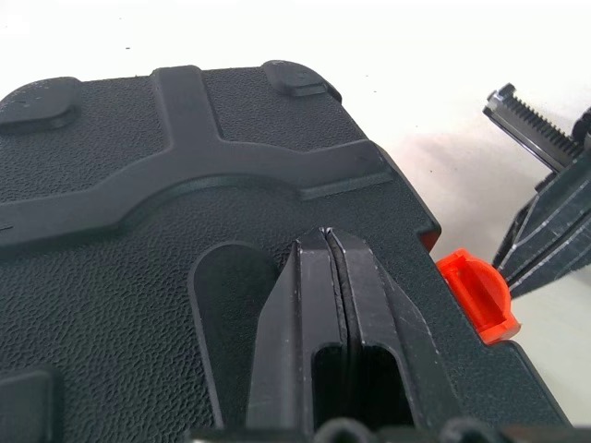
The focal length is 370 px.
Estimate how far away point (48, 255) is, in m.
0.095
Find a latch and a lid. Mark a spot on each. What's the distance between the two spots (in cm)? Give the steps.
Latch: at (475, 294), depth ~ 11.6 cm
Lid: at (138, 278), depth ~ 9.7 cm
Offset across the image ~ 9.9 cm
Depth offset = 11.6 - 9.7 = 1.9 cm
Distance = sqrt(offset across the image**2 + depth offset**2) = sqrt(9.9**2 + 1.9**2) = 10.1 cm
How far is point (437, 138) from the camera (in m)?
0.236
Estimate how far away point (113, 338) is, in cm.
8.0
